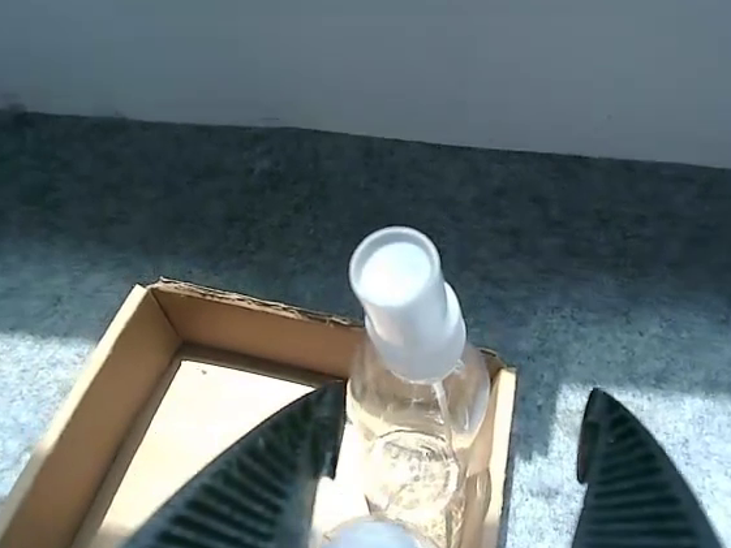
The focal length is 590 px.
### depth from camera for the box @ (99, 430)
22.7 cm.

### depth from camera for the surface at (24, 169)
34.3 cm.

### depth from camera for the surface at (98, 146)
35.3 cm.

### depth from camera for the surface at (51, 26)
32.4 cm.

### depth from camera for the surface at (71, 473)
21.6 cm.

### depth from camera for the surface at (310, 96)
33.7 cm.

